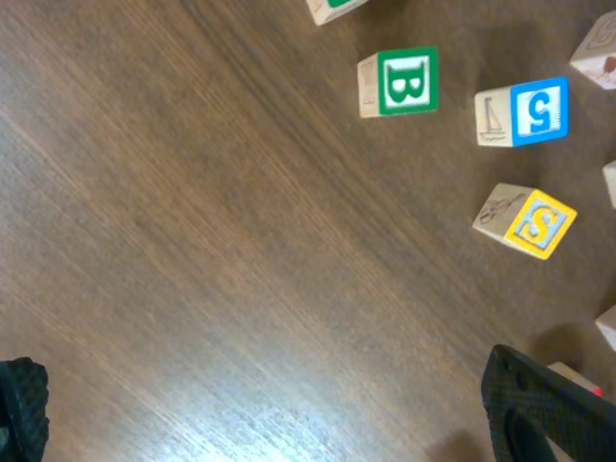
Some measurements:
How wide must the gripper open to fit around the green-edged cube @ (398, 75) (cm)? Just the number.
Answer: 3.9
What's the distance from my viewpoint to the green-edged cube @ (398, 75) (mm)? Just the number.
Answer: 201
